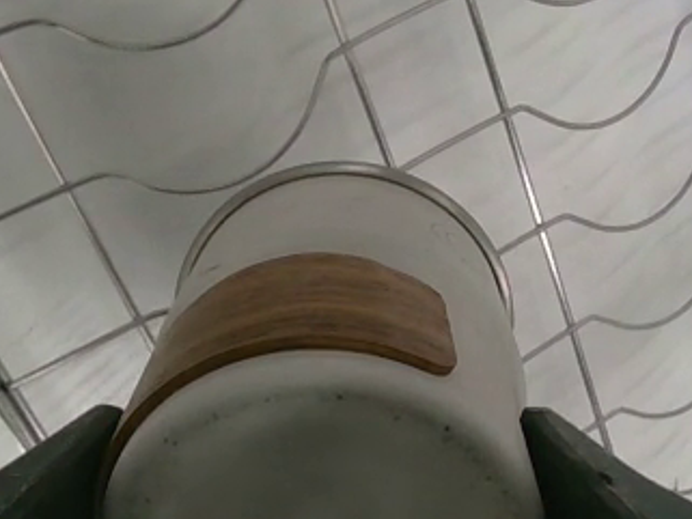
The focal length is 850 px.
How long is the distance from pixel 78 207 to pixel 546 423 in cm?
16.7

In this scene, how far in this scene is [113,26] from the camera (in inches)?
9.68

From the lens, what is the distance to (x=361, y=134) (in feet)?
0.934

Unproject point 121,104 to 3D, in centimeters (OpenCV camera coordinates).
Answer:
(-6.6, -4.5, 25.0)

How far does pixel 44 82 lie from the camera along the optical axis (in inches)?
9.45

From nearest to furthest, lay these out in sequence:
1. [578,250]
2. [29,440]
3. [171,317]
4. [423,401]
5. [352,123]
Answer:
[423,401], [171,317], [29,440], [352,123], [578,250]

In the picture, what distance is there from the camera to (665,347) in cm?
35.9

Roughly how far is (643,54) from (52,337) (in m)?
0.237

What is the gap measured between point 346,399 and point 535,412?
45mm

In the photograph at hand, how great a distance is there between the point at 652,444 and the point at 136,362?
231 millimetres

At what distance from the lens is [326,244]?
140 millimetres

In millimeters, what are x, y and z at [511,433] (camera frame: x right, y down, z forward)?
(23, 24, 115)

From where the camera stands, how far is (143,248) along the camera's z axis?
26.0 centimetres

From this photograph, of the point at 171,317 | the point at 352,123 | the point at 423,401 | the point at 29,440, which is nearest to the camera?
the point at 423,401

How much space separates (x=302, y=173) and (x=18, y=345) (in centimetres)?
12.2

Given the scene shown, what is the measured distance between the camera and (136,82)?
0.251 meters

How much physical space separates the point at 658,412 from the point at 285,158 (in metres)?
0.206

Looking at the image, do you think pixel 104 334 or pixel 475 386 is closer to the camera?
pixel 475 386

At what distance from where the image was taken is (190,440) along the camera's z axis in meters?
0.107

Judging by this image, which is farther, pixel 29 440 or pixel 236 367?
pixel 29 440

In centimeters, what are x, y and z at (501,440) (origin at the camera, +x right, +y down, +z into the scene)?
(2.0, 2.4, 11.0)

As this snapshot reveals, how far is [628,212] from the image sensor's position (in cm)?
33.7

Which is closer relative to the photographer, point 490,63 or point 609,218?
point 490,63
